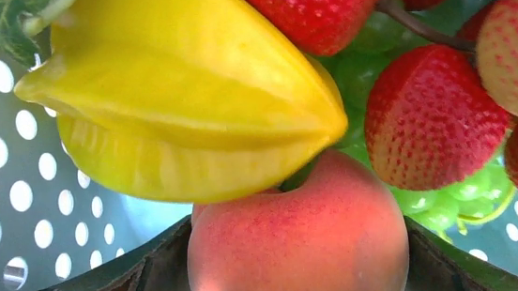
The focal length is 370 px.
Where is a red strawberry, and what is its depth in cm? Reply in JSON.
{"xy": [434, 126], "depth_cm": 8.9}
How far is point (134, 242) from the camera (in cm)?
17.9
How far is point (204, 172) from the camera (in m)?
0.089
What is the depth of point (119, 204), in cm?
16.7
